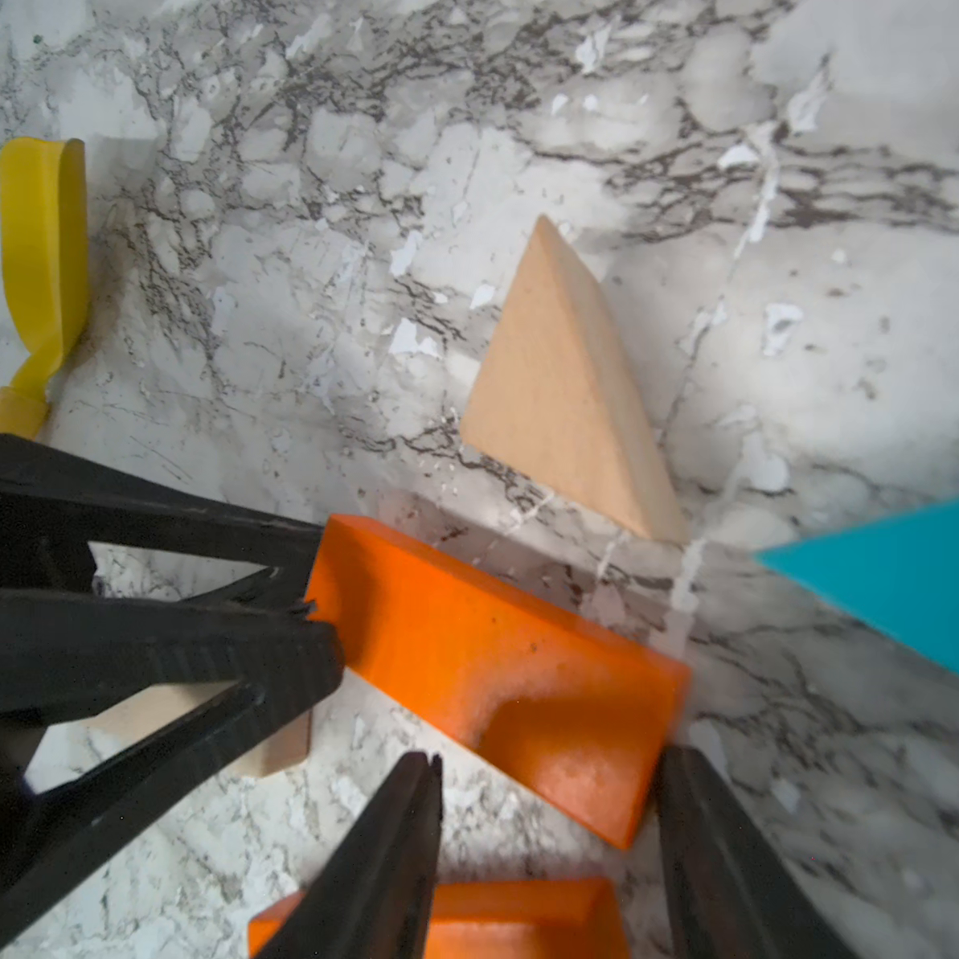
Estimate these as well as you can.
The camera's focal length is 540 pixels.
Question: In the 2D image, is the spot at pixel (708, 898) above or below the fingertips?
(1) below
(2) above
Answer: (1)

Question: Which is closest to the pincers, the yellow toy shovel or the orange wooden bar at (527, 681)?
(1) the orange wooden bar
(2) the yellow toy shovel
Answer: (1)

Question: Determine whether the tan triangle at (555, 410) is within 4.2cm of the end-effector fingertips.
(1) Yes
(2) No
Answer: (2)

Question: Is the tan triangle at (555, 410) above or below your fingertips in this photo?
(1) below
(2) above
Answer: (2)

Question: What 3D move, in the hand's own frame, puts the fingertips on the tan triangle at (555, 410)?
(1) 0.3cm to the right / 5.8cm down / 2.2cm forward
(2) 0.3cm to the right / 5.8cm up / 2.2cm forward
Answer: (2)

